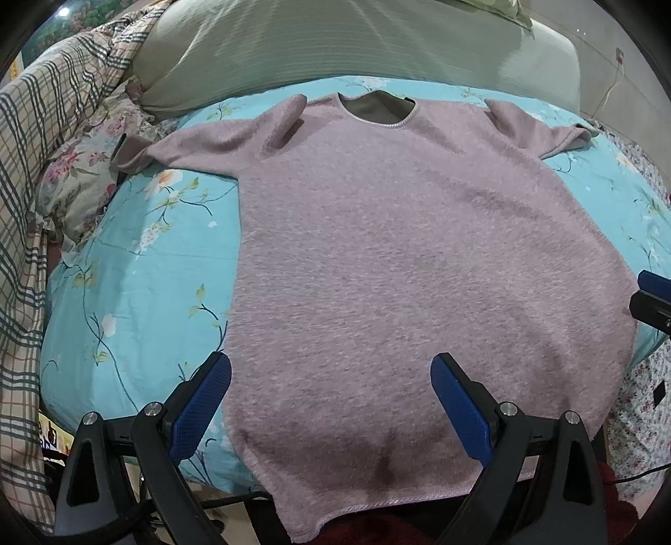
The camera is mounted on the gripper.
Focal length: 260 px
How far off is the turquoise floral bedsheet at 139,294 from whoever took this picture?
The turquoise floral bedsheet at 139,294 sits about 22.3 centimetres away.

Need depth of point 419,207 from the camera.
Roughly 21.7 centimetres from the viewpoint.

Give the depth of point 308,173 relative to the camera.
About 27.8 centimetres from the camera.

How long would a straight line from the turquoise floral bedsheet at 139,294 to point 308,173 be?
About 23.4 centimetres, straight-line.

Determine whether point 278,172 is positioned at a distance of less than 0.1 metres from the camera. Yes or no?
No

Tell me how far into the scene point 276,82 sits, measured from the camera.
About 45.3 centimetres.

